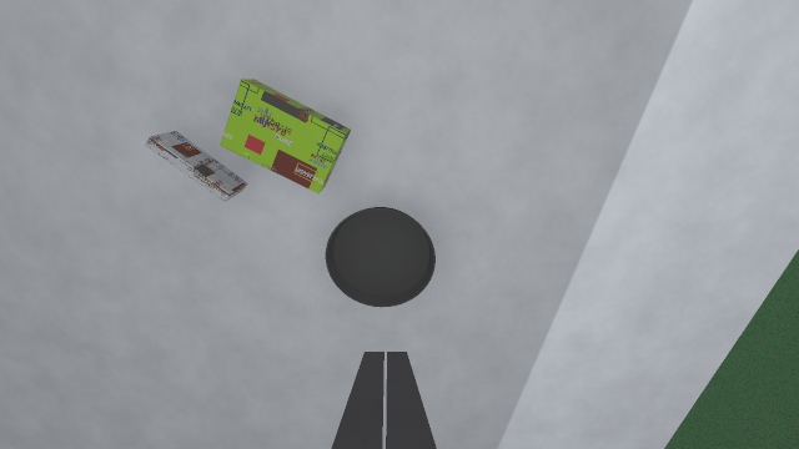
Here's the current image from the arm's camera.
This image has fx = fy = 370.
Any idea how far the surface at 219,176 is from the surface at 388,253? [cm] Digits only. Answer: 19.6
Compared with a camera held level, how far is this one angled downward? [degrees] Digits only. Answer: 69
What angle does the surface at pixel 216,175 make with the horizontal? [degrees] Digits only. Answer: 89
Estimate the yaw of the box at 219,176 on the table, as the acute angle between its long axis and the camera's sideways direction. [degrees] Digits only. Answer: 39
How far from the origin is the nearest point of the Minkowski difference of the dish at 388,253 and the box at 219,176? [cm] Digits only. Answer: 10.5
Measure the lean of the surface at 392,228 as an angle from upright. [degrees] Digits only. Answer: 90
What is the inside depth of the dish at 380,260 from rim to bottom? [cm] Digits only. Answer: 1.5
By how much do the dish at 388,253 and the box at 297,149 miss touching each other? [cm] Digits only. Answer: 3.8
